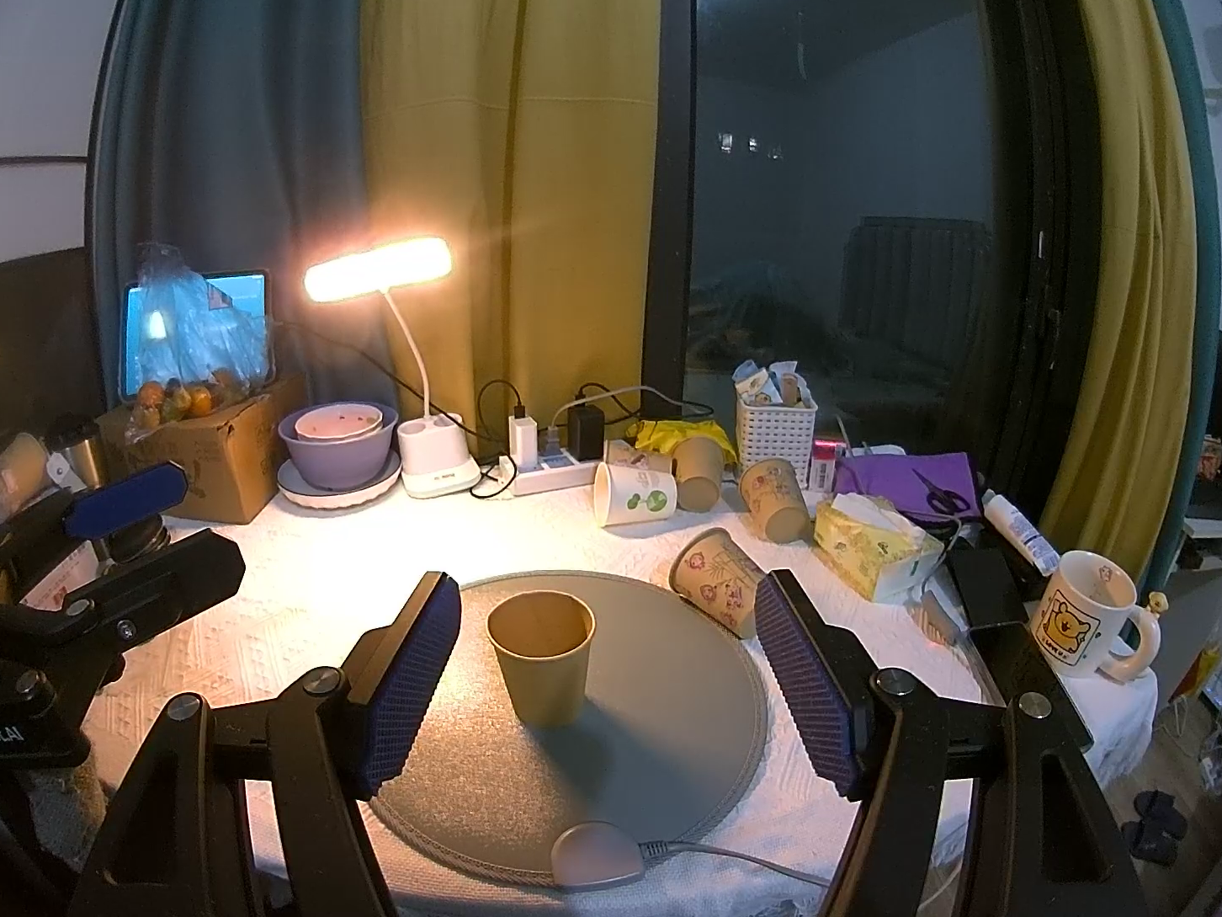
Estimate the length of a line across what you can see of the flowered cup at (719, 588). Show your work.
Physical span ~ 6.0 cm
Edges: (703, 612), (745, 553)
Apparent span = sqrt((745 - 703)**2 + (612 - 553)**2) = 72 px
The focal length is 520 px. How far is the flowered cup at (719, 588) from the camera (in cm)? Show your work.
Depth = focal length * physical span / apparent span = 520 * 6.0 / 72 = 43.3 cm
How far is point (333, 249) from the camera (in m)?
0.608
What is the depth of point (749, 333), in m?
0.892
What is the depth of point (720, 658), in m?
0.384
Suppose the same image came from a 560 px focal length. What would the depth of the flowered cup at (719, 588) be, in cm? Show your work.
Depth = focal length * physical span / apparent span = 560 * 6.0 / 72 = 46.7 cm
